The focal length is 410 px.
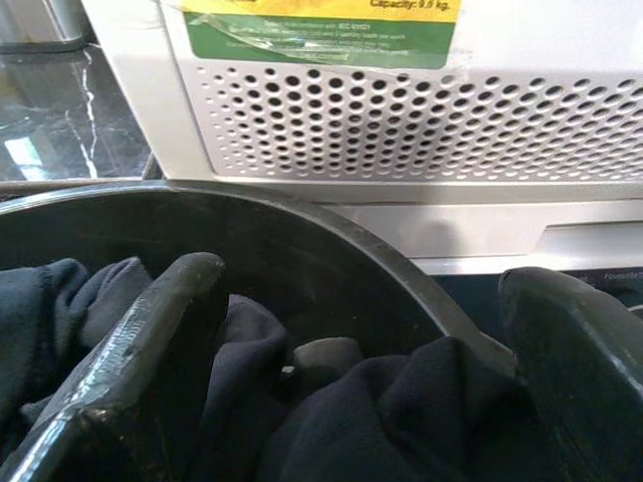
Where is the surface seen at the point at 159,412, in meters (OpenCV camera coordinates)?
(-0.026, 0.026, 0.061)

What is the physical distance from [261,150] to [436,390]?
0.410 feet

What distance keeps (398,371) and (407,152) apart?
10.6 centimetres

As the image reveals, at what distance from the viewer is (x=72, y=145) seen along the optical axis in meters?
0.30

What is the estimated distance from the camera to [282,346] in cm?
14.8

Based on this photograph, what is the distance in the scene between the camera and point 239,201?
18.9 centimetres

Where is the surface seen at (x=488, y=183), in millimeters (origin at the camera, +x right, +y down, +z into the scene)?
(79, -29, 202)

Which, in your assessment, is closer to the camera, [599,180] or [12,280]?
[12,280]

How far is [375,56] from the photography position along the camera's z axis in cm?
13.2

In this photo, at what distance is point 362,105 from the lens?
0.15 m

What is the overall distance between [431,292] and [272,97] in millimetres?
92

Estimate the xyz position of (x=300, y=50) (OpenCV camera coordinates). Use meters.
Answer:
(-0.009, -0.061, 0.131)

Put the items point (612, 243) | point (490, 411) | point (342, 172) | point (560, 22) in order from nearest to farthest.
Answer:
point (490, 411)
point (560, 22)
point (342, 172)
point (612, 243)

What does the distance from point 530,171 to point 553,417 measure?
14.2 centimetres

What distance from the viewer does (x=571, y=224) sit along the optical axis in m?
0.24

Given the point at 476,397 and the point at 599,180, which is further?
the point at 599,180

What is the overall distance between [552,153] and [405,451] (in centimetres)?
14.9

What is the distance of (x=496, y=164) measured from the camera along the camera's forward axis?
7.30 inches

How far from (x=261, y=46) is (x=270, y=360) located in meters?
0.10

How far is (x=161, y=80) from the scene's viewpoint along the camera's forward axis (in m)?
0.15

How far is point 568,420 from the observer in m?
0.07

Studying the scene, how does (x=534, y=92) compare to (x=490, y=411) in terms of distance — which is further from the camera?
(x=534, y=92)

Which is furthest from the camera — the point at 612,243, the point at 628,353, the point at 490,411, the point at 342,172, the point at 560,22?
the point at 612,243
